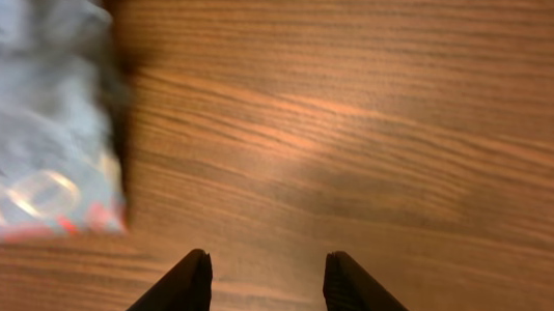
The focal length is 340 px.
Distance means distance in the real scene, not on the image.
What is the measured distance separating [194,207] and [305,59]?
0.16 meters

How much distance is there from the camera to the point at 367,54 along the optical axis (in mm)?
272

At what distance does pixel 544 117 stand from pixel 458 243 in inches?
4.51

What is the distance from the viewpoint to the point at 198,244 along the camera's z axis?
0.29 m

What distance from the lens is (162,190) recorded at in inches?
11.69

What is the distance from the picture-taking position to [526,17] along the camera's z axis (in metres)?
0.26

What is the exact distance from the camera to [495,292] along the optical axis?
0.26m

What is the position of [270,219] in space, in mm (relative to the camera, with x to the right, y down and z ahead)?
(-6, 54, 285)

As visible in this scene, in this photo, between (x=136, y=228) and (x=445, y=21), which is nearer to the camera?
(x=445, y=21)

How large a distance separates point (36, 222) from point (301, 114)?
256 millimetres

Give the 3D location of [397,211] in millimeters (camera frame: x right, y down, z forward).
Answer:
(96, 45, 272)

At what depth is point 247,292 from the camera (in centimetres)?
29.0

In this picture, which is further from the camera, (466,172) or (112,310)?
(112,310)

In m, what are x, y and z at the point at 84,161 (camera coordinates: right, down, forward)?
(-0.163, 0.005, 0.279)

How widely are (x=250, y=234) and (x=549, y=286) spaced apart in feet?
0.76

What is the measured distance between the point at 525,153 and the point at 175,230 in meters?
0.29

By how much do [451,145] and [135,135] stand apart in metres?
0.27

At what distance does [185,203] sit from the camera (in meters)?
0.29

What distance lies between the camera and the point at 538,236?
0.26m

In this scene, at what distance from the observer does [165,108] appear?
11.60 inches

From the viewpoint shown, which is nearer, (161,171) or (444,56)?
(444,56)
